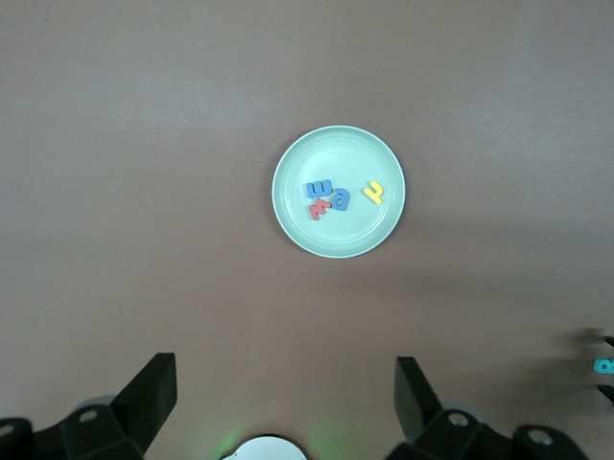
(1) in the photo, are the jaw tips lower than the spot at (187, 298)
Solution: Yes
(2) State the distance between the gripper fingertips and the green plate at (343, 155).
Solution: Around 446 millimeters
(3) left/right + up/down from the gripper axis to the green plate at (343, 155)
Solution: Right by 61 millimeters, up by 146 millimeters
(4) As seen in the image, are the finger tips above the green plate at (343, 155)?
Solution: No
